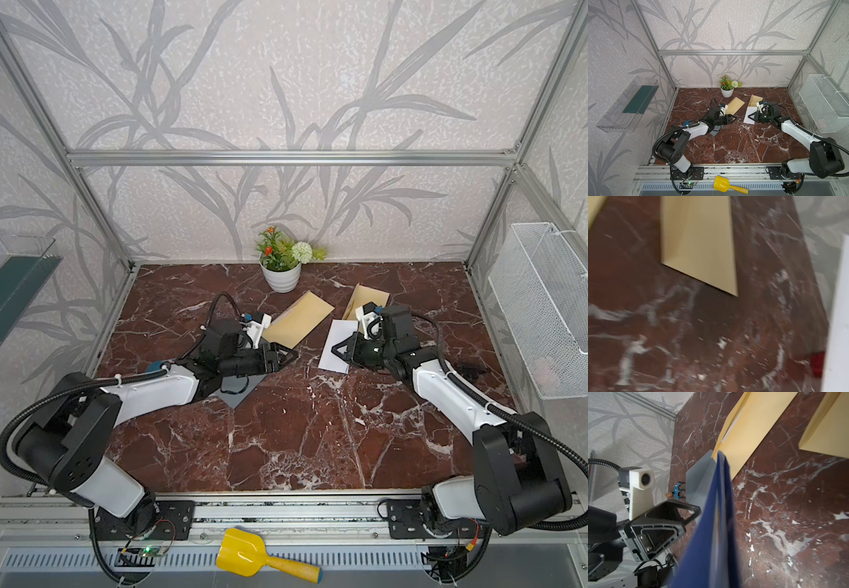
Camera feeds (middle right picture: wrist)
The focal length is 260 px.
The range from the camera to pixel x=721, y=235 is 0.346 m.
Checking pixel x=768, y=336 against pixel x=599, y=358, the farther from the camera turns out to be pixel x=768, y=336.
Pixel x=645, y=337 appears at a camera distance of 0.213 m.
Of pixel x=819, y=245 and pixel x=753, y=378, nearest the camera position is pixel x=753, y=378.
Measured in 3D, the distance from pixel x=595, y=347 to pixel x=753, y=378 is 0.193 m.
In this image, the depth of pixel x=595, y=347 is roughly 0.180 m.
